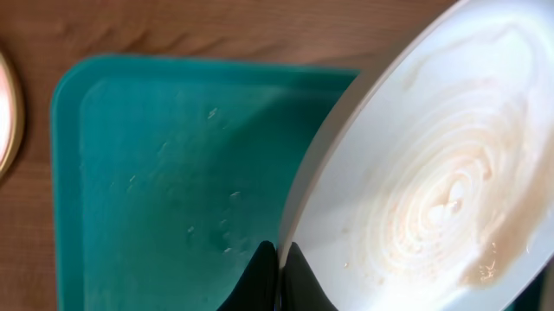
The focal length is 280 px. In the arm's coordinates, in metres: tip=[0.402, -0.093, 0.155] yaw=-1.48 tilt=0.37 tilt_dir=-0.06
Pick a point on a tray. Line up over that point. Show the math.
Tray: at (183, 133)
Going straight down, the gripper lands at: (266, 177)
Error right in the picture ≈ -0.072 m
Error up in the picture ≈ 0.039 m
Picture right, in the arm's axes = (cos(yaw), sin(yaw)) = (cos(-1.48), sin(-1.48)) = (0.091, -0.996)
Picture up, in the arm's axes = (-sin(yaw), cos(yaw)) = (0.996, 0.091)
Move = error right × picture right + error up × picture up = -0.072 × (0.091, -0.996) + 0.039 × (0.996, 0.091) = (0.032, 0.075) m
Target = tip + move = (0.402, -0.093) + (0.032, 0.075) = (0.434, -0.018) m
Distance to move = √(0.032² + 0.075²) = 0.082 m
Lined up to begin with (within 0.02 m)? 0.082 ≥ 0.02, so no
